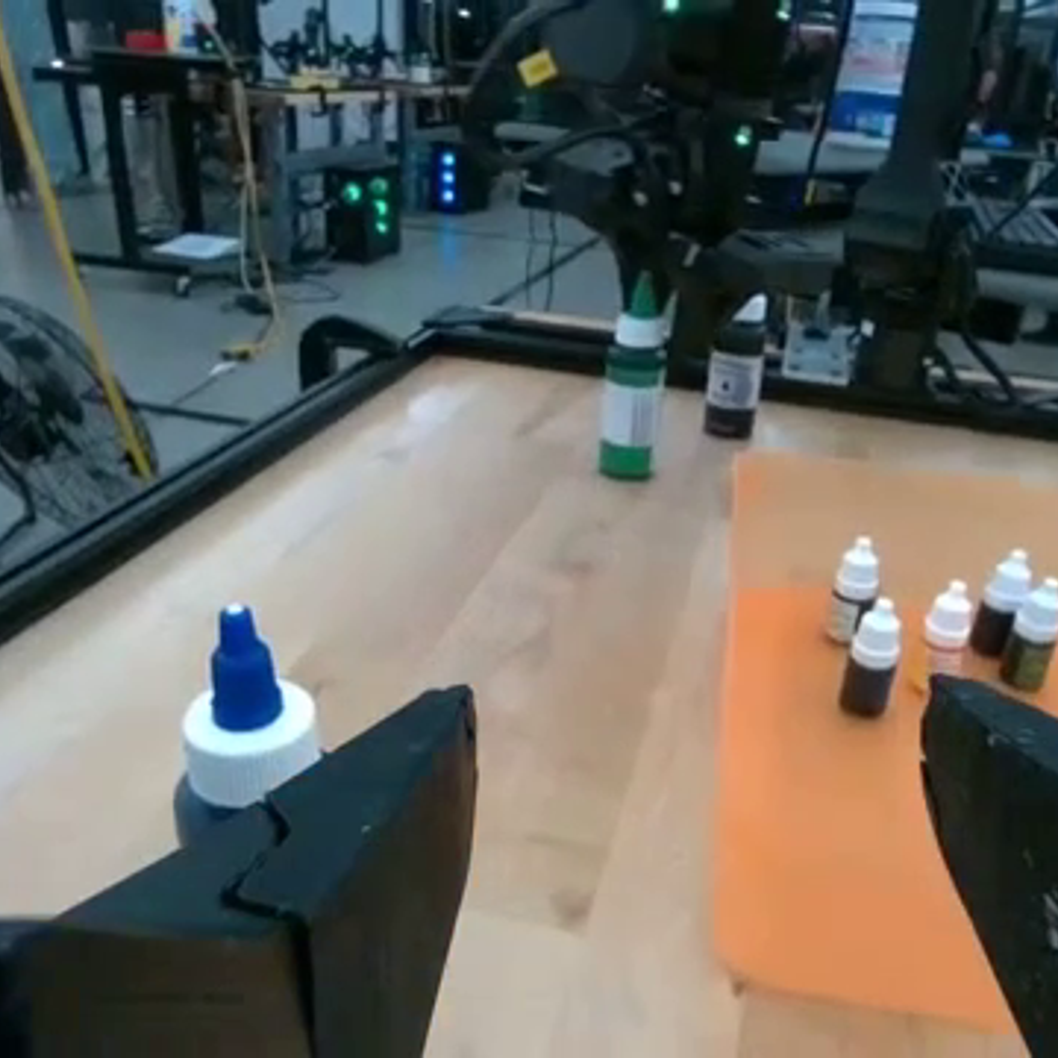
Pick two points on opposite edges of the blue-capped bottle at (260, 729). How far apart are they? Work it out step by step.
Actual size ≈ 2.7 cm
Edge pixels: (183, 721), (314, 736)
Size in pixels = sqrt((314 - 183)^2 + (736 - 721)^2) = 132 px
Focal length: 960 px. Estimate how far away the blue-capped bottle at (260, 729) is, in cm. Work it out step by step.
Distance from the camera = focal length * actual size / size in pixels = 960 * 2.7 / 132 = 19.6 cm
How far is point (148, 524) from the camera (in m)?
0.458
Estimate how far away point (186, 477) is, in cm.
49.5
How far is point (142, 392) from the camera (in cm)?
307.1
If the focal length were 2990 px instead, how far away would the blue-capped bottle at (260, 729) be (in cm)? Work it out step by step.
Distance from the camera = focal length * actual size / size in pixels = 2990 * 2.7 / 132 = 61.2 cm
